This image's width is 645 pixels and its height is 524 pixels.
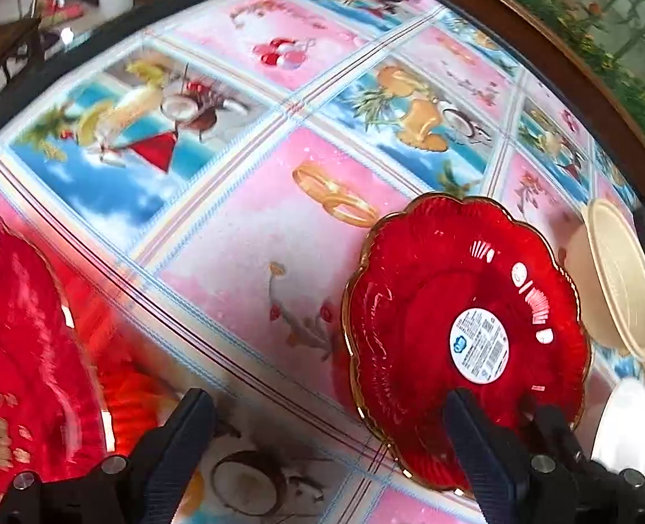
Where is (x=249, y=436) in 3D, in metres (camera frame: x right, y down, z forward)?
(-0.031, 0.073, 0.133)

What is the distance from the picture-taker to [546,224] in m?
0.257

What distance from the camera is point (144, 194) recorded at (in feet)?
0.526

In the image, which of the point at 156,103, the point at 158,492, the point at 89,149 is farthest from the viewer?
the point at 156,103

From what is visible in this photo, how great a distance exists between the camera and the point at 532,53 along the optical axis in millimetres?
820

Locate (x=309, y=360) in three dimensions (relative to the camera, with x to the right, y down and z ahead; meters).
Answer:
(-0.006, 0.044, 0.155)

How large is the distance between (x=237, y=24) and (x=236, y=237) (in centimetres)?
20.1

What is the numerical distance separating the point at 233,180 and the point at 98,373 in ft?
0.378

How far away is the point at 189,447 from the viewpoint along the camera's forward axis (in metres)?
0.085

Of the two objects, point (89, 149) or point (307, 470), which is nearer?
point (307, 470)

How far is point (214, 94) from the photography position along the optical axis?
199 millimetres

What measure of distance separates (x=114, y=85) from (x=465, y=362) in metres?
0.272

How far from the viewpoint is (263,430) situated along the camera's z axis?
0.136 m

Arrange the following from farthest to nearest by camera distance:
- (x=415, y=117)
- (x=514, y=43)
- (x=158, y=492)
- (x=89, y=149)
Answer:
(x=514, y=43) → (x=415, y=117) → (x=89, y=149) → (x=158, y=492)

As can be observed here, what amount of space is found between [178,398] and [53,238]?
3.97 inches

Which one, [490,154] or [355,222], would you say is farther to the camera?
[490,154]

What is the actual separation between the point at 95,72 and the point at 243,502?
0.893 feet

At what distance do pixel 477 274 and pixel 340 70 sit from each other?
0.182 m

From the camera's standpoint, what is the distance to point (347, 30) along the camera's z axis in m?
0.276

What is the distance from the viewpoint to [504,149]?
277 millimetres

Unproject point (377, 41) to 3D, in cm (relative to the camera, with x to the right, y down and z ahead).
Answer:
(5.0, -20.8, 28.2)

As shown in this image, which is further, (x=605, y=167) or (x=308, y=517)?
(x=605, y=167)

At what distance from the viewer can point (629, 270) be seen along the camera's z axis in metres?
0.249
